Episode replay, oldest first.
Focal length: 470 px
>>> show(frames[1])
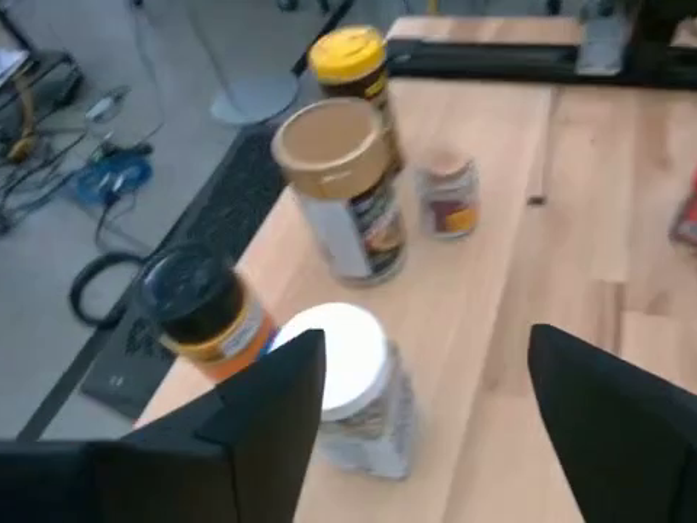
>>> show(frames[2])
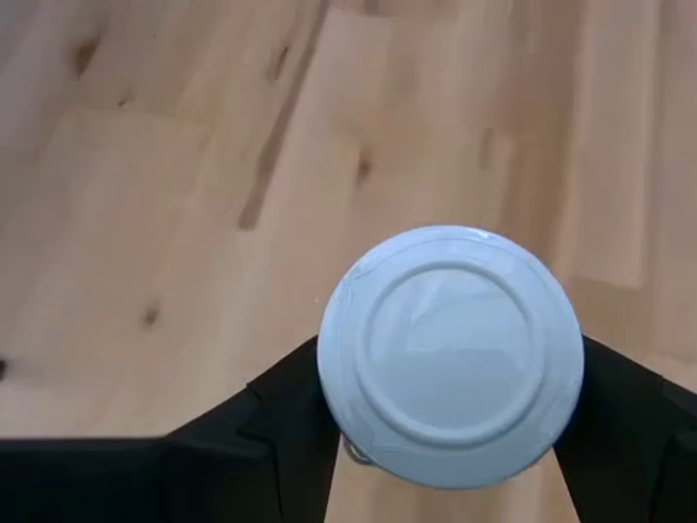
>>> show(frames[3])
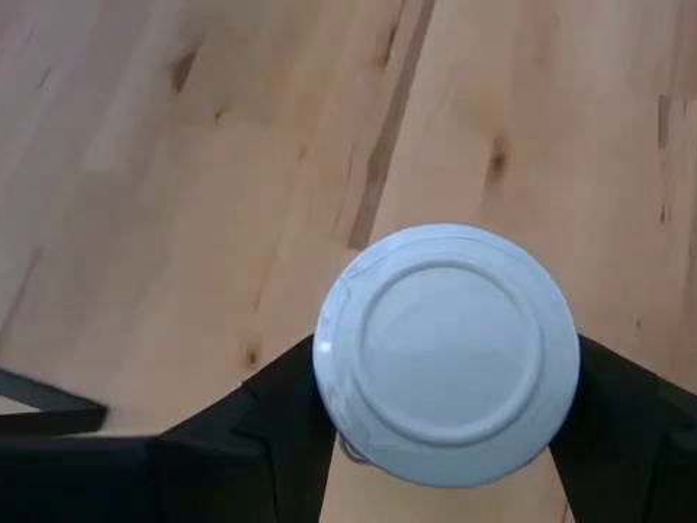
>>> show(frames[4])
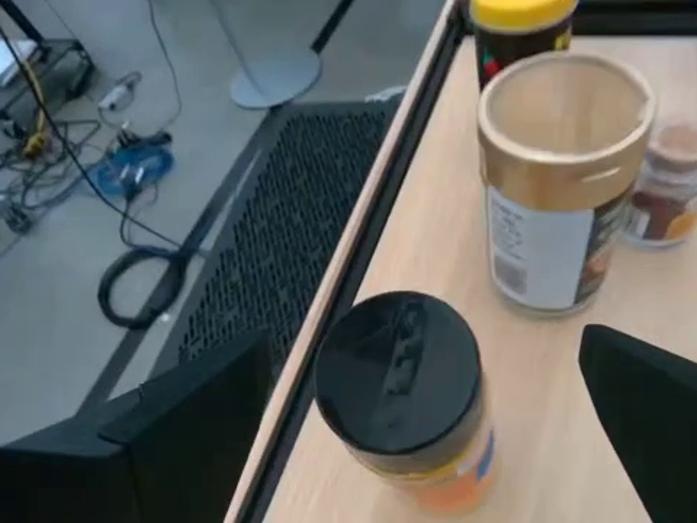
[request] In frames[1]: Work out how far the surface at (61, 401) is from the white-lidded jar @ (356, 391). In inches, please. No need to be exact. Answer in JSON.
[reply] {"value_in": 60}
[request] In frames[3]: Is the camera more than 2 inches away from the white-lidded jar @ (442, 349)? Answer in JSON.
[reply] {"value": true}
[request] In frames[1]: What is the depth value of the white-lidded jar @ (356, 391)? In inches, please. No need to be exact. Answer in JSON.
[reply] {"value_in": 7}
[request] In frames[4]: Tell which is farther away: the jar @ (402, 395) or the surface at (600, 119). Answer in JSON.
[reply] {"value": "surface at (600, 119)"}
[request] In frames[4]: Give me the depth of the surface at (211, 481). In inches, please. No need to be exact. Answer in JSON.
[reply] {"value_in": 3}
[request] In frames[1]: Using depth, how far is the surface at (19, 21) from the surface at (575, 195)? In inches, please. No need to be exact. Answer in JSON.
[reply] {"value_in": 143}
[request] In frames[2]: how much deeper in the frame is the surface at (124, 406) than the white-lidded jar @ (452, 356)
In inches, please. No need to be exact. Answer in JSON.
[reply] {"value_in": 7}
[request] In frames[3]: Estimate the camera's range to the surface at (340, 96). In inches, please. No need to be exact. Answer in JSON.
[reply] {"value_in": 10}
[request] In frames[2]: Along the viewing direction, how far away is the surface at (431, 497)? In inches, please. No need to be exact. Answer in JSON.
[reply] {"value_in": 9}
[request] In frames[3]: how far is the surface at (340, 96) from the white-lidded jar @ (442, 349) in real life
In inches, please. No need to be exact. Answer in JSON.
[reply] {"value_in": 8}
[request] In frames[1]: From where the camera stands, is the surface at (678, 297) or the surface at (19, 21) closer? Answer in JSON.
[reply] {"value": "surface at (678, 297)"}
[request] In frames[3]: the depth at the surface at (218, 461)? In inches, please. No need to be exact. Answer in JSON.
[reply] {"value_in": 2}
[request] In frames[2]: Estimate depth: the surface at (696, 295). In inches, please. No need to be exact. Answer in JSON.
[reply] {"value_in": 10}
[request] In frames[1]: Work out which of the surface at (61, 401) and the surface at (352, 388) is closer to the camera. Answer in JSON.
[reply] {"value": "surface at (352, 388)"}
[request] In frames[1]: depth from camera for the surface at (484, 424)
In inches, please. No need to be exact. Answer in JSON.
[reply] {"value_in": 15}
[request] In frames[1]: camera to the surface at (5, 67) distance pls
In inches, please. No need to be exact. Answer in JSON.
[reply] {"value_in": 92}
